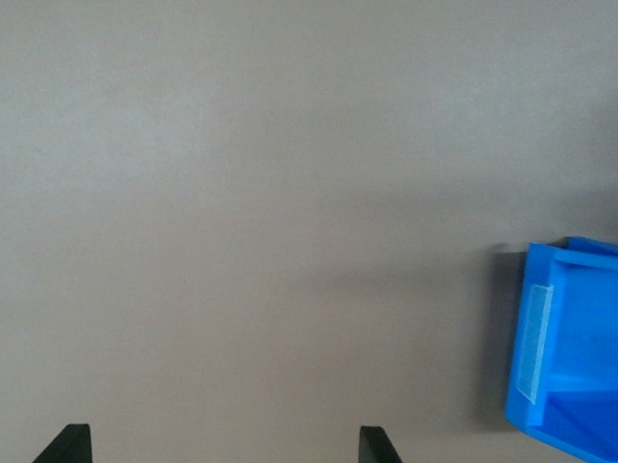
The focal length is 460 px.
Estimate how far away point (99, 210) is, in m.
0.602
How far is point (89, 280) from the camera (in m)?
0.628
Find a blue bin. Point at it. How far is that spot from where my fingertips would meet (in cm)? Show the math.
Where the fingertips would meet: pixel (225, 455), depth ≈ 16.4 cm
Blue bin: pixel (568, 387), depth ≈ 62.8 cm
Ahead = object depth − fingertip depth = 62.8 − 16.4 = 46.4 cm
Right of the fingertips ≈ 44.8 cm
Down from the fingertips ≈ 8.2 cm
Distance = √(ahead² + right² + down²) = √(46.4² + 44.8² + 8.2²) = 65.0 cm
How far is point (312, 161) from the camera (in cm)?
57.1
